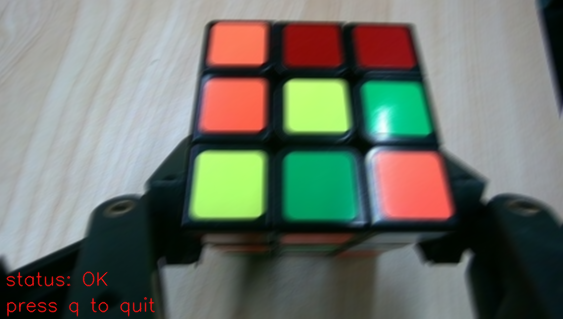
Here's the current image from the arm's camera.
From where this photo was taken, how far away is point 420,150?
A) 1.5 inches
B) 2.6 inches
B)

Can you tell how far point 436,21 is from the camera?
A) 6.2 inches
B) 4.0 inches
A)

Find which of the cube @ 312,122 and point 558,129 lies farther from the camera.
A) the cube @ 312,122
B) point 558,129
B)

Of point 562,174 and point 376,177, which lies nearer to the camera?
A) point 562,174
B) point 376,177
B)

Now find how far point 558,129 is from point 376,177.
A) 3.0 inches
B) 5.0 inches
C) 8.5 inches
B)

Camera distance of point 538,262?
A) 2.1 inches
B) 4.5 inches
A)

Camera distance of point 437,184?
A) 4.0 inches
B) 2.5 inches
B)

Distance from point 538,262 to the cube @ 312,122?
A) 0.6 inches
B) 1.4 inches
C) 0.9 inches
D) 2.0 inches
D)

